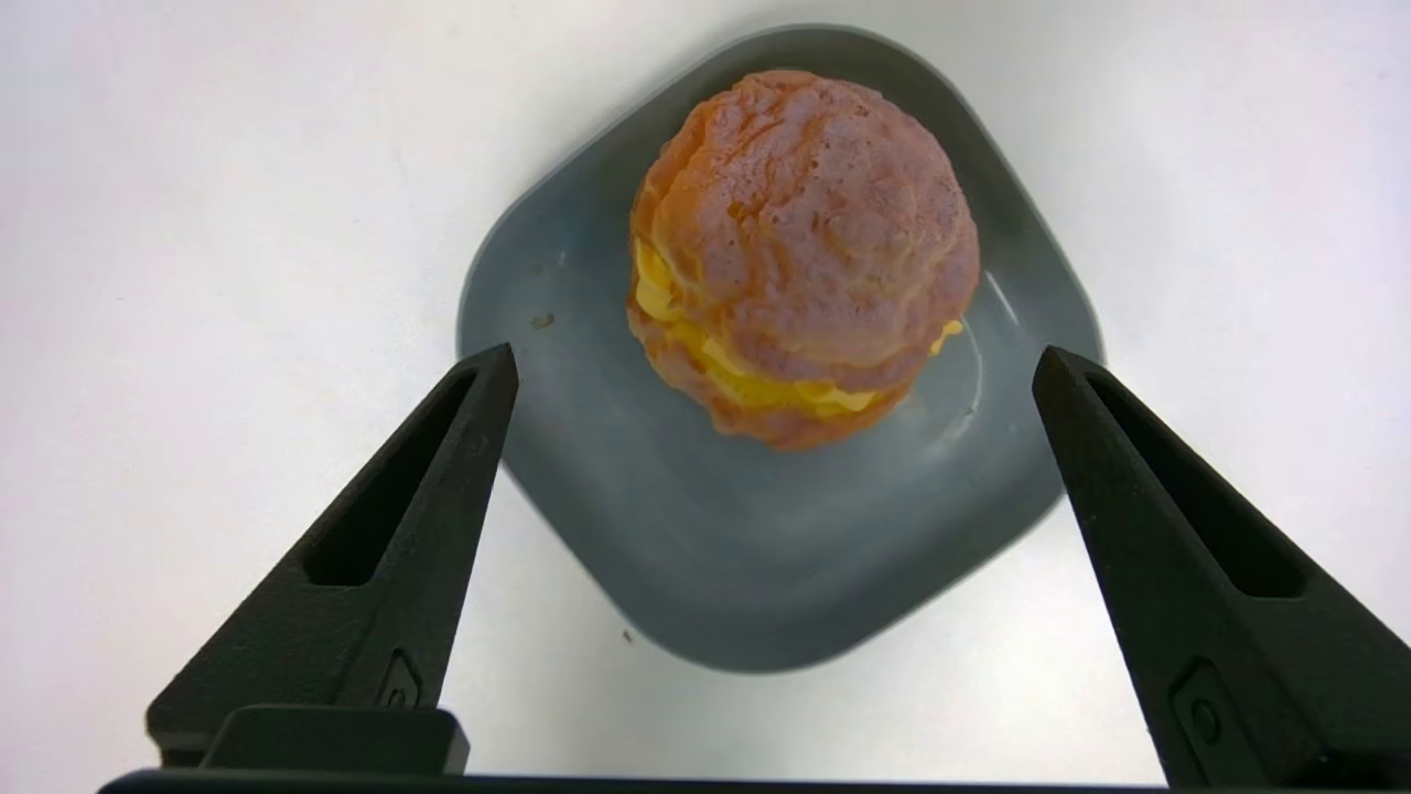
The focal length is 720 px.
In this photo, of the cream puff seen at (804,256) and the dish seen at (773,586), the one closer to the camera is the cream puff.
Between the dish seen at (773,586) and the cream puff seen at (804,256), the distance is 10.5 cm.
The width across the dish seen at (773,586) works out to 15.3 cm.
